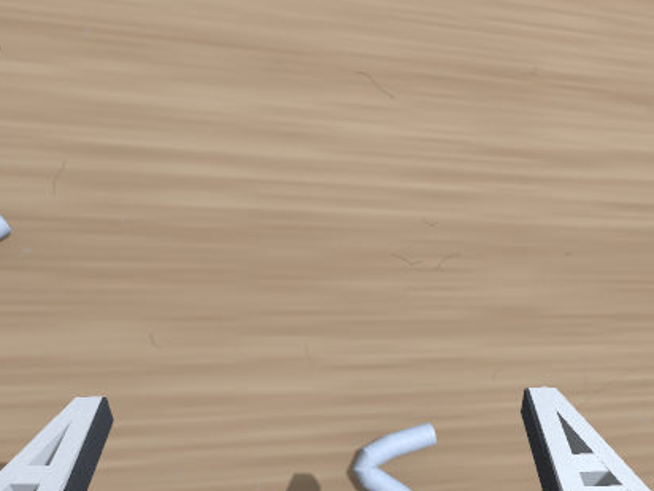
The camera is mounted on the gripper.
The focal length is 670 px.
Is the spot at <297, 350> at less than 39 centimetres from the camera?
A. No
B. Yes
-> B
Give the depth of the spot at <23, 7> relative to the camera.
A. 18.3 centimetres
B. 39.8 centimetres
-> A
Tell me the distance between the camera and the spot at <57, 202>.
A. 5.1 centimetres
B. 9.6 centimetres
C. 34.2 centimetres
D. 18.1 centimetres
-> D
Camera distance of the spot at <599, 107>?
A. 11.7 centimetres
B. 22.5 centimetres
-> B
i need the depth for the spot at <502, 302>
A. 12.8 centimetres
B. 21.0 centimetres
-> B
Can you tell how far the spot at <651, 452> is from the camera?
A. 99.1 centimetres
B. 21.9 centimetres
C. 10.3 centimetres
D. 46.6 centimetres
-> B
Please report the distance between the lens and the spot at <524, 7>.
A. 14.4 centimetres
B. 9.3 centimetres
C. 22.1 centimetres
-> C
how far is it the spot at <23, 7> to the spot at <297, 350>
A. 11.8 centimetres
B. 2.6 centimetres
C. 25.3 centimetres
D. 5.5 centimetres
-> A
